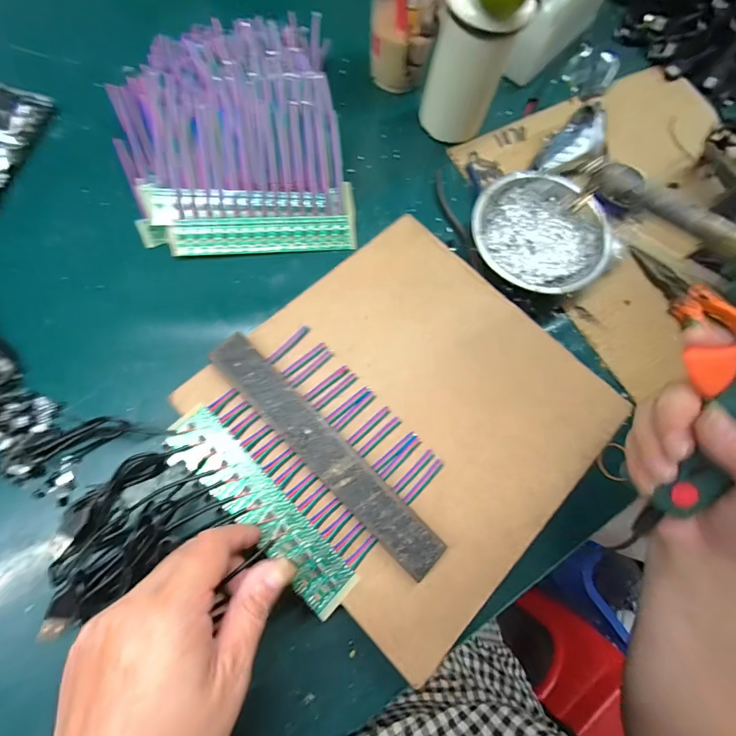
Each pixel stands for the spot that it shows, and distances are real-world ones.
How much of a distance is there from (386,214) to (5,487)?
0.388 meters

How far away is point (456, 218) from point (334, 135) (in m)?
0.143

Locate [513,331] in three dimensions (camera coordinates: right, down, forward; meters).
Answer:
(0.123, -0.031, 0.314)

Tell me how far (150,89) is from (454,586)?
47.3 centimetres

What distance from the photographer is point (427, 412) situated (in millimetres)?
291

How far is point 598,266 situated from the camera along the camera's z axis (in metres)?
0.346

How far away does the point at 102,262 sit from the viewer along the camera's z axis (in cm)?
33.5

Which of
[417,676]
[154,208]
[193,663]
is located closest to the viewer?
[193,663]

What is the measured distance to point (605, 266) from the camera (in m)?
0.344

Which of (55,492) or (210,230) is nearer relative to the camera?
(55,492)

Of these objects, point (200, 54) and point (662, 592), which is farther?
point (200, 54)

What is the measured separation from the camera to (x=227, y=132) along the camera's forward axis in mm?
331

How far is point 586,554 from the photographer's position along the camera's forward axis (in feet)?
2.265

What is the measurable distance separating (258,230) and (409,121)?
221 millimetres

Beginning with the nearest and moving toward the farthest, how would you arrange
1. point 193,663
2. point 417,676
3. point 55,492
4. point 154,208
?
point 193,663
point 417,676
point 55,492
point 154,208

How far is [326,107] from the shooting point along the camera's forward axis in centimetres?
34.6

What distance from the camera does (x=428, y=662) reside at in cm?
23.8

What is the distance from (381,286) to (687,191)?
16.30 inches

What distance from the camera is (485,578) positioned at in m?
0.257

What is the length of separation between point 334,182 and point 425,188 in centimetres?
10.1

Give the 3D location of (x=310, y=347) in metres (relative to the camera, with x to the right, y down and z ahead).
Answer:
(-0.045, -0.017, 0.293)

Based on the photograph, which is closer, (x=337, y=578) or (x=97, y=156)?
(x=337, y=578)

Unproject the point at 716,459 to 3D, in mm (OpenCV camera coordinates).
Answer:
(175, 46, 186)
